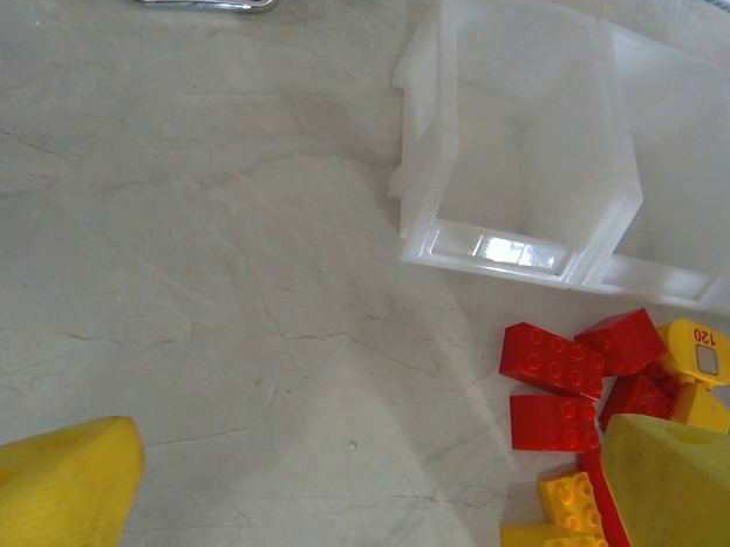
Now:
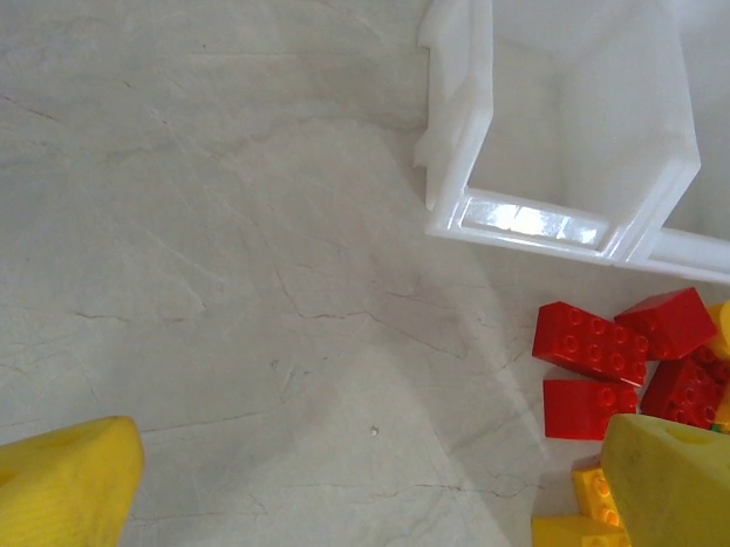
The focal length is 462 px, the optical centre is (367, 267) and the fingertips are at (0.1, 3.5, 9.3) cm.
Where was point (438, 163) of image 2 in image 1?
[411, 195]
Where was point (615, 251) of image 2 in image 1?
[572, 275]
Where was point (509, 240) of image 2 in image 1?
[476, 266]
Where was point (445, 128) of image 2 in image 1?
[417, 162]
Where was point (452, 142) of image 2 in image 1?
[423, 175]
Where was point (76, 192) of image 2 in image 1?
[72, 222]
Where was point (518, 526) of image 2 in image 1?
[487, 534]
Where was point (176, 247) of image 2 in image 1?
[166, 273]
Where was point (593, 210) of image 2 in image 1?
[551, 238]
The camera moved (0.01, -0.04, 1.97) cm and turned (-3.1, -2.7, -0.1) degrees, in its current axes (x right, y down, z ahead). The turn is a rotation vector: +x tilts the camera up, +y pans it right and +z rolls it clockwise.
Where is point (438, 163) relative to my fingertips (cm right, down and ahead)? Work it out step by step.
Same point in image 1: (411, 195)
Lens distortion: small
Corrected for the turn = (411, 195) rotated by (3.1, 2.7, 0.1) degrees = (434, 169)
Shift in y = 169 - 163 = 6 px, too small to triangulate
Depth ~ 24.2 cm
Right of the camera = (x - centre x) * depth / focal length = (438 - 367) * 24.2 / 462 = 3.7 cm
Down from the camera = (y - centre y) * depth / focal length = (163 - 267) * 24.2 / 462 = -5.4 cm
Offset = (right, down, depth) - fingertips = (3.7, -5.4, 24.2) - (0.1, 3.5, 9.3) = (3.6, -8.9, 14.9) cm
Would closing now pinch that exact spot? no
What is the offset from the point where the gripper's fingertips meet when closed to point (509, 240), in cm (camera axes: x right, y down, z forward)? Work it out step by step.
Same point in image 1: (476, 266)
Lens distortion: small
Corrected for the turn = (476, 266) rotated by (3.1, 2.7, 0.1) degrees = (499, 241)
Shift in x = 499 - 509 = -10 px
Pixels from centre = 499 - 367 = 132 px
Depth = (focal length * move right - pixels from centre * move ahead) / shift = (462 * 0.01 - 132 * 1.97) / (-10) = (4.62 - 260.04) / (-10) = -255.42 / (-10) = 25.5 cm
Right of the camera = (x - centre x) * depth / focal length = (509 - 367) * 25.5 / 462 = 7.8 cm
Down from the camera = (y - centre y) * depth / focal length = (240 - 267) * 25.5 / 462 = -1.5 cm
Offset = (right, down, depth) - fingertips = (7.8, -1.5, 25.5) - (0.1, 3.5, 9.3) = (7.7, -5.0, 16.2) cm
Would closing now pinch that exact spot? no
